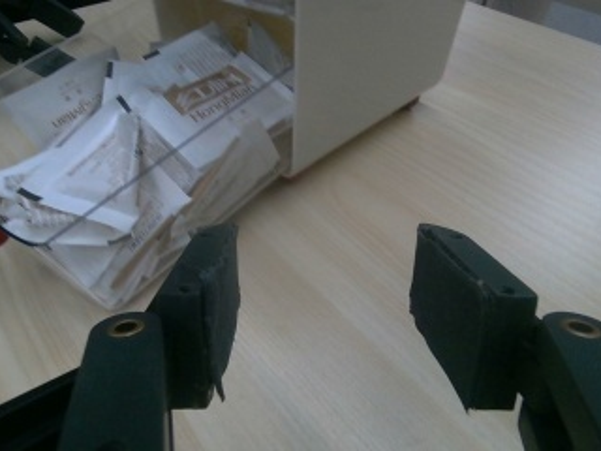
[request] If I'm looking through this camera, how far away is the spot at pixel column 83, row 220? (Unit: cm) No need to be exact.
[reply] 16 cm.
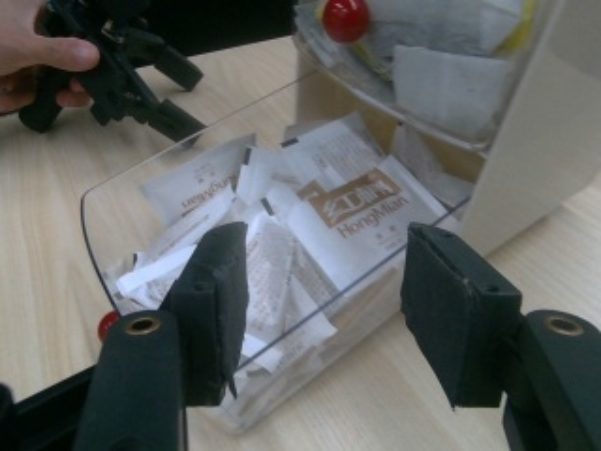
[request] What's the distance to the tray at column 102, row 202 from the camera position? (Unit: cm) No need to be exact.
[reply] 20 cm.
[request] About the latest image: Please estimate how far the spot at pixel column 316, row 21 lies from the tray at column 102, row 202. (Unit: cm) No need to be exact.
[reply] 13 cm.
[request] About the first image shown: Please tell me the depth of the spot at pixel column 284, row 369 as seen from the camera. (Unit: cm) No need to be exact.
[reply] 17 cm.
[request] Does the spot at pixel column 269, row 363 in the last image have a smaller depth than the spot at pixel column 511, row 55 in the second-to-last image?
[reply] Yes.
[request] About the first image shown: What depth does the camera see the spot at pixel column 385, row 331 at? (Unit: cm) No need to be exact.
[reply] 19 cm.
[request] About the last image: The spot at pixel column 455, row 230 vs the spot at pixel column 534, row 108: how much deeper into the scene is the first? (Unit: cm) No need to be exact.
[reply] 3 cm.
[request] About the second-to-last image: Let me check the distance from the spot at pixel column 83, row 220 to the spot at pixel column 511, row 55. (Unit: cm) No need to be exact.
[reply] 39 cm.
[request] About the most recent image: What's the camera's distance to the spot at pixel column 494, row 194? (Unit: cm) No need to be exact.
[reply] 17 cm.
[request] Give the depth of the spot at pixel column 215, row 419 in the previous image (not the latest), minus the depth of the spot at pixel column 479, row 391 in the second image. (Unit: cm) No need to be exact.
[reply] 8 cm.
